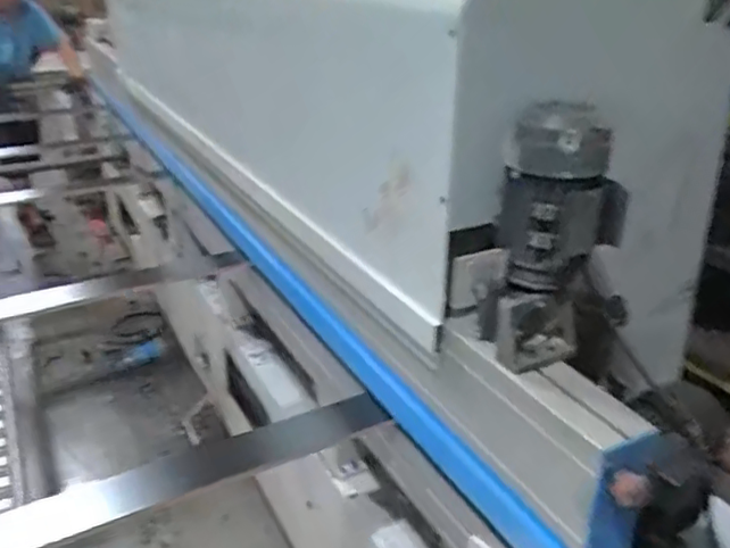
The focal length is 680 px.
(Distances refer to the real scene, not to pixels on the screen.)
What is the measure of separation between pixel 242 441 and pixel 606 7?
808mm

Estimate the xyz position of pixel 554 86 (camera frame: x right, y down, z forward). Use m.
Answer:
(0.245, -0.242, 0.881)

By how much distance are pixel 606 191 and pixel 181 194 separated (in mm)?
2350

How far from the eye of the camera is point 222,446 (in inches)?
42.25

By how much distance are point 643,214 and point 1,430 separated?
110.3cm

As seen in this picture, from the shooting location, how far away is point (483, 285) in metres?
0.919

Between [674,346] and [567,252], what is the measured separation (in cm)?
57.2

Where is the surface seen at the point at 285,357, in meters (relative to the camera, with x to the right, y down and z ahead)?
(-0.246, 0.260, 2.119)

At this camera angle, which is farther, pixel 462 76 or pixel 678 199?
pixel 678 199

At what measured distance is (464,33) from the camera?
0.728 metres

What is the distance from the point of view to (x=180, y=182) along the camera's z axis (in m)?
2.736

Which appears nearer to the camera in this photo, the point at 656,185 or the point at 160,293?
the point at 656,185

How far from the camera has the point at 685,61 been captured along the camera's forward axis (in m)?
0.968

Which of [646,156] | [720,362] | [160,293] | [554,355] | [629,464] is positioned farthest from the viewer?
[160,293]

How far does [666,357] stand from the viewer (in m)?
1.244

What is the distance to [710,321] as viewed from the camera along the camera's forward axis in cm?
222.1

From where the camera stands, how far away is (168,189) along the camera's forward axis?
2.846m

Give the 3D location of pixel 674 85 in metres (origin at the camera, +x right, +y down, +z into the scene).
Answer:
(0.448, -0.272, 0.986)

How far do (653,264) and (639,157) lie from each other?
0.692 feet

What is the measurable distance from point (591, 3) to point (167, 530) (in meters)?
1.857

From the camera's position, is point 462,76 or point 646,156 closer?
point 462,76

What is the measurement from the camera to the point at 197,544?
203.3 cm

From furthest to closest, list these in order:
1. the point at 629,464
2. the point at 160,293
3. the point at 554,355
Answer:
1. the point at 160,293
2. the point at 554,355
3. the point at 629,464
